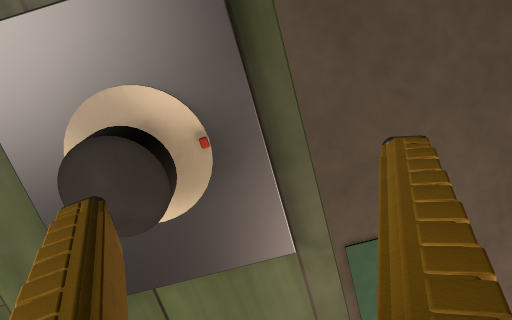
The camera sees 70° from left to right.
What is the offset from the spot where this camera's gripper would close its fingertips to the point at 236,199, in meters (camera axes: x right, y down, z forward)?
(-0.010, 0.014, 0.108)

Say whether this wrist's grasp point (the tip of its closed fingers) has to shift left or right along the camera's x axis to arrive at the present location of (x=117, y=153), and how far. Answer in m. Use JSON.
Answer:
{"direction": "left", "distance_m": 0.071}

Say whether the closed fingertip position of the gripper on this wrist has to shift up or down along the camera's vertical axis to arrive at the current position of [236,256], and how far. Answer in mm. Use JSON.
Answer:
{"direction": "down", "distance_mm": 61}

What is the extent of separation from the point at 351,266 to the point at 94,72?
1113 millimetres

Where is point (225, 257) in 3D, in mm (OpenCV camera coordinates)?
(-24, 77, 293)

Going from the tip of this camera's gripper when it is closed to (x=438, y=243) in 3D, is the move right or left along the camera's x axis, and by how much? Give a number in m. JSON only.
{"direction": "right", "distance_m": 0.046}

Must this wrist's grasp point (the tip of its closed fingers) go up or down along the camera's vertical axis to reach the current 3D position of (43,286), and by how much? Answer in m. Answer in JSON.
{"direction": "down", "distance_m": 0.019}

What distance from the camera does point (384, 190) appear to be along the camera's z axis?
0.12 meters

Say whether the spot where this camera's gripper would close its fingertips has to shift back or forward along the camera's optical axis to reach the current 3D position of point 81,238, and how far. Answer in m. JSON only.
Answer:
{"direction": "back", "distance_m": 0.043}

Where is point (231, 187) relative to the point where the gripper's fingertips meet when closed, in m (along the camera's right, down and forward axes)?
(-0.014, 0.005, 0.105)

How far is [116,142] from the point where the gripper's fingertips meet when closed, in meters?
0.08

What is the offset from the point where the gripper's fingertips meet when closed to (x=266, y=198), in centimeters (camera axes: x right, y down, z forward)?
(1.2, 1.3, 10.9)

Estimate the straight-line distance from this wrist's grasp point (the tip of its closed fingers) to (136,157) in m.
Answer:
0.07

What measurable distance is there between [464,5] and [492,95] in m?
0.26

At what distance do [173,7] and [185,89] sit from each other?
51mm

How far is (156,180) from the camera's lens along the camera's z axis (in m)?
0.21

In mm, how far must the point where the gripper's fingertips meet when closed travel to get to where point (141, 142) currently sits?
76

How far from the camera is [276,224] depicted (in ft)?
0.93

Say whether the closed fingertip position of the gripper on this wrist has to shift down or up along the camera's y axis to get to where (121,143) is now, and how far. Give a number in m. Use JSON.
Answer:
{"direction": "up", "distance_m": 0.025}

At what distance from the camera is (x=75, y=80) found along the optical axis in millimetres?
243
